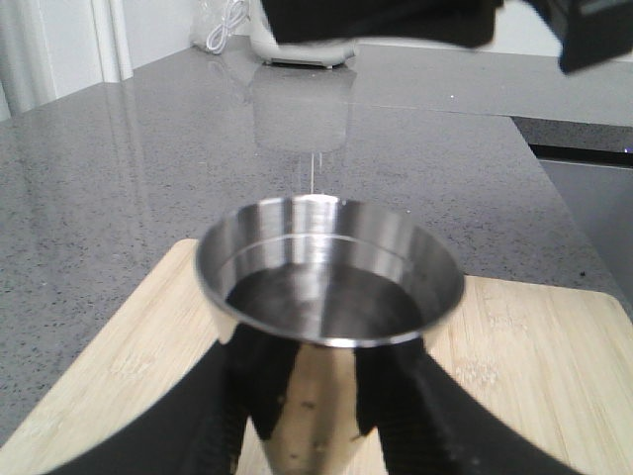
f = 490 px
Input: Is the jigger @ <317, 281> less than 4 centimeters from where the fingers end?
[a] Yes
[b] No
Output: [a] Yes
